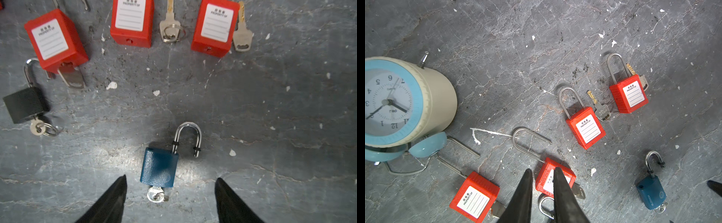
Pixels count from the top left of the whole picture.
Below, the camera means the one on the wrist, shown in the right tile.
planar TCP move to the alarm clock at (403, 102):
left: 5.4 inches, up: 1.4 inches
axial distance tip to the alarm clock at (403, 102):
2.0 inches
